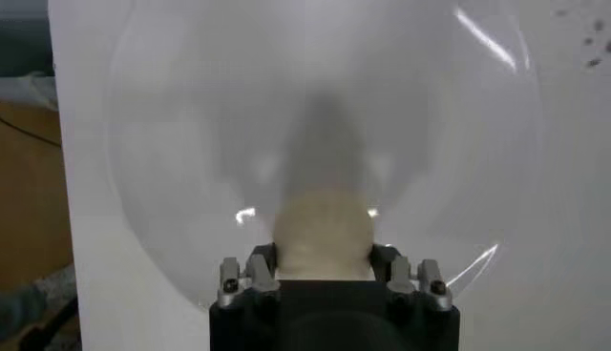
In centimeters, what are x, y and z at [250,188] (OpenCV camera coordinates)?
(-4.7, 0.7, 25.5)

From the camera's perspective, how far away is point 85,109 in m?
0.25

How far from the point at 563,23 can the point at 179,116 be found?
31.8 cm

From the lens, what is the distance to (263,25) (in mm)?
237

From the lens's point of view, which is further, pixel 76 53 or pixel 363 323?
pixel 76 53

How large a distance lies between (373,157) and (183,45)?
16.7 centimetres

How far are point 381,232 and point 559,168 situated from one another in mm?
165

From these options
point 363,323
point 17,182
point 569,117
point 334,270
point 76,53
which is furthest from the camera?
point 17,182

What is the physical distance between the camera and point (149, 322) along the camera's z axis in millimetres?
266

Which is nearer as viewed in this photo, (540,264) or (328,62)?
(328,62)

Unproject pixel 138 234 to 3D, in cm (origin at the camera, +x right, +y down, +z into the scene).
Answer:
(-13.2, 4.2, 24.4)

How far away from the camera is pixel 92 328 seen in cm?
26.4

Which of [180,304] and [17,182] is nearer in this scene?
[180,304]

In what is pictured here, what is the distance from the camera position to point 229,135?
0.25 m

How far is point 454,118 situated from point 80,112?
29.6 cm

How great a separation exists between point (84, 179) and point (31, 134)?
0.95 meters

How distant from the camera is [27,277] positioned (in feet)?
3.29

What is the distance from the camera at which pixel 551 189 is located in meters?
0.27

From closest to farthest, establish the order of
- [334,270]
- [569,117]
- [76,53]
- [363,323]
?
[363,323]
[334,270]
[76,53]
[569,117]

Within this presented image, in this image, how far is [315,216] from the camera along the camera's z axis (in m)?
0.23

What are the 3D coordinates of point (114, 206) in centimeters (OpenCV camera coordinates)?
(-15.8, 2.2, 25.5)

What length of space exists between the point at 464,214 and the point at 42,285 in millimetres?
1170

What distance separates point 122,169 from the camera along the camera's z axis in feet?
0.78
